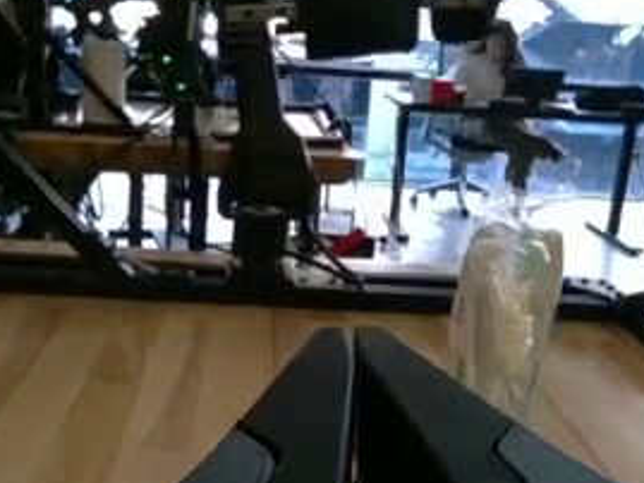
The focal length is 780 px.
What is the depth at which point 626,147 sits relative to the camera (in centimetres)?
444.9

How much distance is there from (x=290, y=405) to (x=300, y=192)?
0.670 metres

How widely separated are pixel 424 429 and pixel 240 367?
55.3 centimetres

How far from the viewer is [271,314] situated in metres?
0.733

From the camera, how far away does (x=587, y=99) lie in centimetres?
429.2

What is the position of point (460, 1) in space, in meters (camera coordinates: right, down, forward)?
(0.091, -0.159, 0.515)

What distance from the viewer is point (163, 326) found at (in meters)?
0.687

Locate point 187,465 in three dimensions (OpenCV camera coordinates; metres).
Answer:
(-0.083, 0.138, 0.476)

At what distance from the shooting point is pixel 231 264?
785mm

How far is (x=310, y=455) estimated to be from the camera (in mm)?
68

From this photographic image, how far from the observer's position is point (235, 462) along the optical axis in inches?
2.62

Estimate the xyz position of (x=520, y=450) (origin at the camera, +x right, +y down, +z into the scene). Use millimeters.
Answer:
(18, 19, 70)

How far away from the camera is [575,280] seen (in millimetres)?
835

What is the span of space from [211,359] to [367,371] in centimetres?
55.2

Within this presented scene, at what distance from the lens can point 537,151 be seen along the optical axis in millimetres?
4246

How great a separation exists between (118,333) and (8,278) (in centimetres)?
15.8
